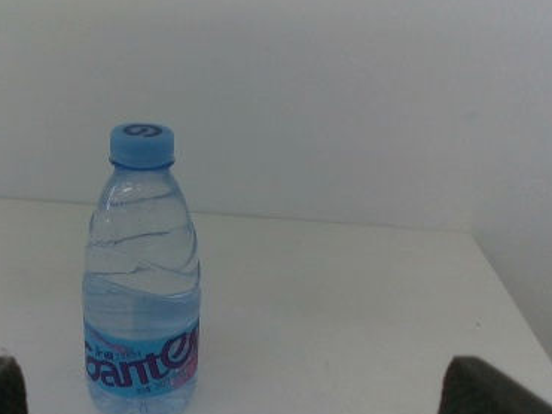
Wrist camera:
Could you tell me how far apart point x=448, y=136 and point x=460, y=340 really are (mm)? -> 203 mm
how far away is point x=253, y=182 from the camera in this shot
(in mm) -> 641 mm
Work out how far point x=3, y=285 is from point x=398, y=30. (in mm) -> 379 mm
Check whether the distance from the camera to point x=63, y=73 exceeds 300 mm. Reply YES or NO. -> YES
How far does the camera sit from point x=3, y=285 (mm)? -> 487 mm
